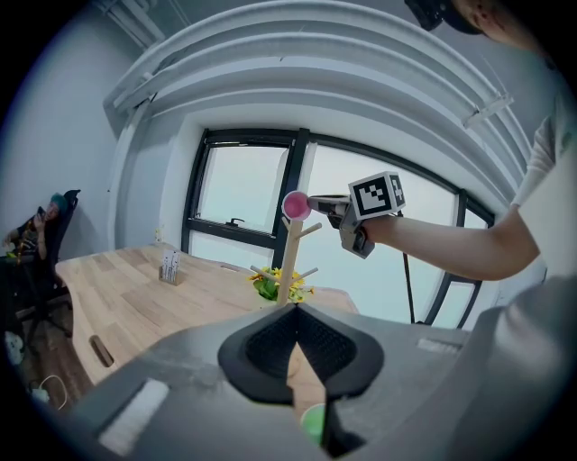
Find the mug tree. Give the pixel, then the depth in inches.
[289, 262], 9.9 inches
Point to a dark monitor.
The camera can't see the dark monitor from here.
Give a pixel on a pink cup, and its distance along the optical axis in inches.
[295, 206], 12.6 inches
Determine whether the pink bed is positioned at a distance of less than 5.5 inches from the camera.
I'd need a view that shows the pink bed, and this one doesn't.
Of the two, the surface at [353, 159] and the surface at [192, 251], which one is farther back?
the surface at [192, 251]
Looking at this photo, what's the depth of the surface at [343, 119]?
27.1 inches
